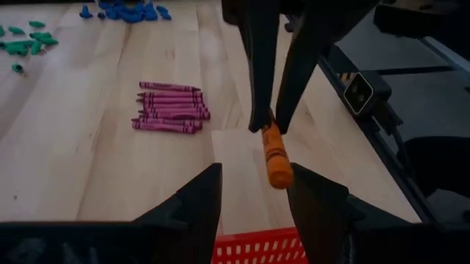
Input: Turning the image 90 degrees clockwise, in which half would the crayon at <145, 85> land, top or bottom?
Output: top
Input: If the crayon at <145, 85> were pushed a little toward the right edge of the frame, would it get farther from the centre?
Output: no
